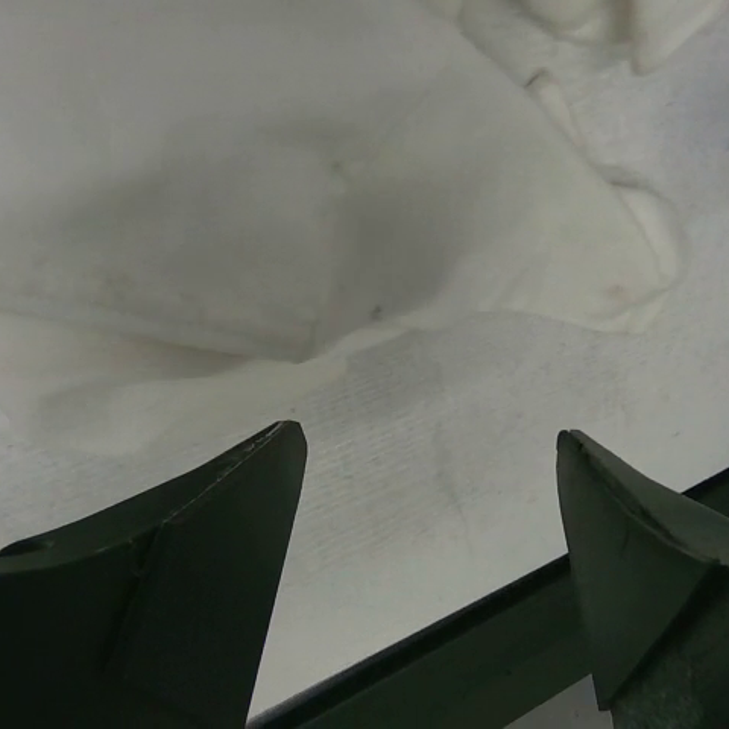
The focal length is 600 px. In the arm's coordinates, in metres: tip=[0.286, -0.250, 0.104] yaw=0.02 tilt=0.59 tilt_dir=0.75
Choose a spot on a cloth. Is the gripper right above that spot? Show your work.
Cloth: pixel (227, 196)
Spot straight below the gripper: (347, 336)
Offset right in the image ≈ -0.032 m
Offset up in the image ≈ 0.051 m
Image right, in the arm's axes = (cos(yaw), sin(yaw)) = (cos(0.02), sin(0.02)) = (1.000, 0.020)
Image up, in the arm's axes = (-sin(yaw), cos(yaw)) = (-0.020, 1.000)
Move = offset right · image right + offset up · image up = -0.032 · (1.000, 0.020) + 0.051 · (-0.020, 1.000) = (-0.033, 0.050) m
Target = tip + move = (0.286, -0.250) + (-0.033, 0.050) = (0.253, -0.200) m
Distance to move = √((-0.033)² + 0.050²) = 0.060 m
Lined up (within 0.02 m)? 0.060 ≥ 0.02, so no
